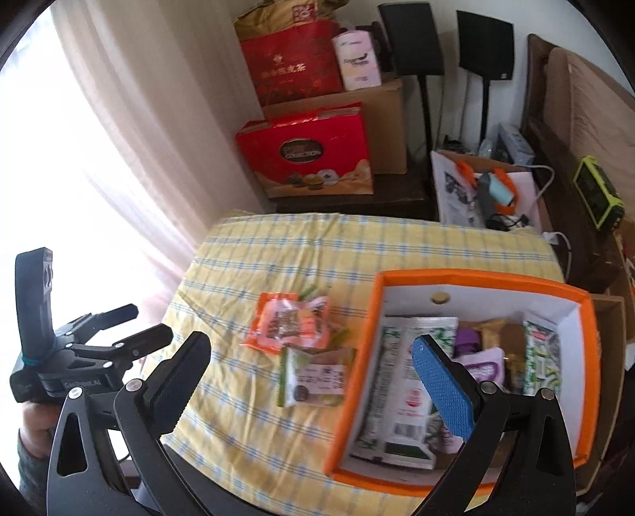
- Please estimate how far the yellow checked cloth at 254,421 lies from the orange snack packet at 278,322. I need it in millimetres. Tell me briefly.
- Close to 119 millimetres.
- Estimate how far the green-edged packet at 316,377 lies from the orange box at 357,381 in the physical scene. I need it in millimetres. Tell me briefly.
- Close to 77 millimetres.
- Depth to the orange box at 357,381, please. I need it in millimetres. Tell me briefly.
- Somewhere near 162 millimetres.
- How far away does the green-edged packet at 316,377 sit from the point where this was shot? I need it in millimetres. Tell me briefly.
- Somewhere near 227 millimetres.
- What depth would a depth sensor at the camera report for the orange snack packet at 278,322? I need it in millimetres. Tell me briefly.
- Close to 268 millimetres.
